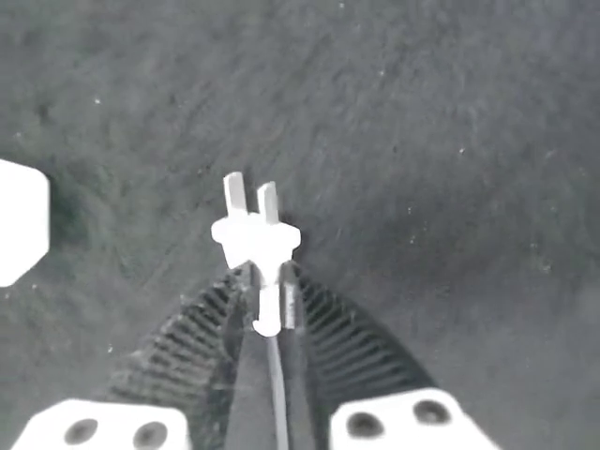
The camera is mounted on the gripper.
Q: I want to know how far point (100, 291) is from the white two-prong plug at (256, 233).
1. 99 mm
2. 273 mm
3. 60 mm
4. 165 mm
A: 3.
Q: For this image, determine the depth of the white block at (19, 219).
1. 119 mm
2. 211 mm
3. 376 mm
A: 1.
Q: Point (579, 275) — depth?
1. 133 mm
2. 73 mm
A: 1.
